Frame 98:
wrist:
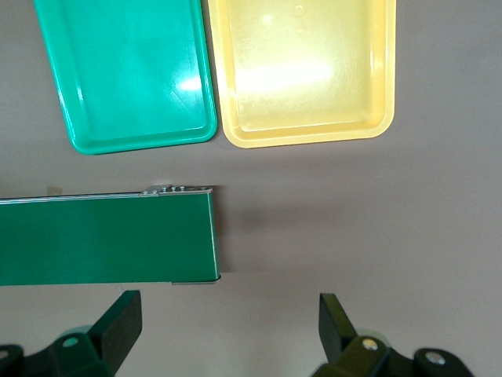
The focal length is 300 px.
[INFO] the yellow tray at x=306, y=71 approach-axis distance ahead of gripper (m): 0.340
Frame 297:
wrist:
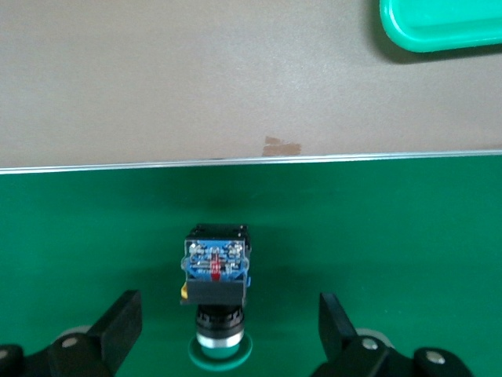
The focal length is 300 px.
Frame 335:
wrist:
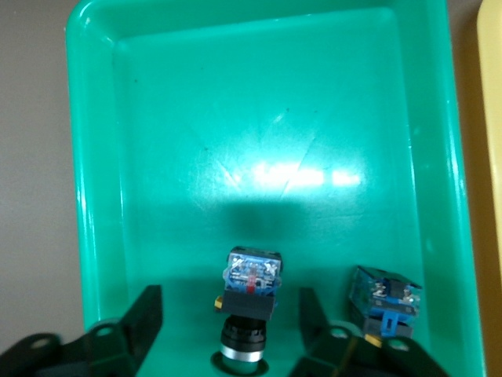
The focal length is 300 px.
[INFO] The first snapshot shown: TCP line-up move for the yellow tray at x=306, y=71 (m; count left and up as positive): (-0.098, 0.209)
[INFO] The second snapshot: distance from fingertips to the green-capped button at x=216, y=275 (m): 0.029
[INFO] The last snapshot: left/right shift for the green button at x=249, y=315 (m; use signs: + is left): -0.009
